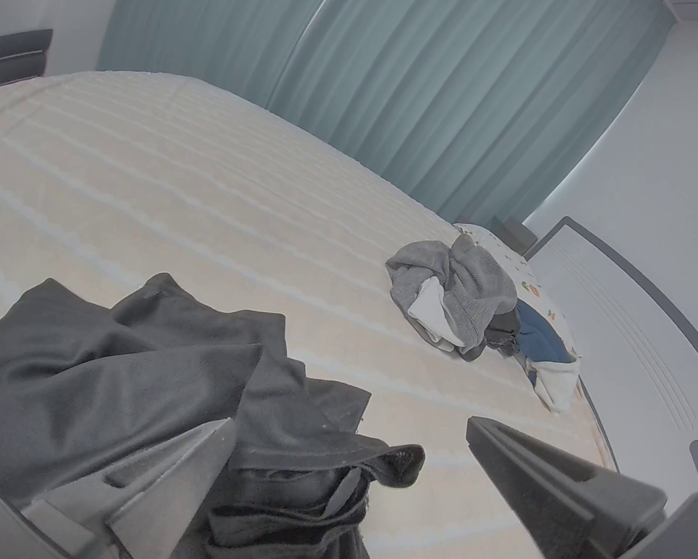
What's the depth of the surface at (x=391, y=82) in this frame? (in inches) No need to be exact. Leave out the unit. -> 45
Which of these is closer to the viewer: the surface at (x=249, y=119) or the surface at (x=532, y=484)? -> surface at (x=532, y=484)
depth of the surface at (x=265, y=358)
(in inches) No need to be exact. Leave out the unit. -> 7
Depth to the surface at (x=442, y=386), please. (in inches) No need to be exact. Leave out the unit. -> 12
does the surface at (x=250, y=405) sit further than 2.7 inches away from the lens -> yes
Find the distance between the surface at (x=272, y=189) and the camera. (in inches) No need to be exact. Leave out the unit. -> 17
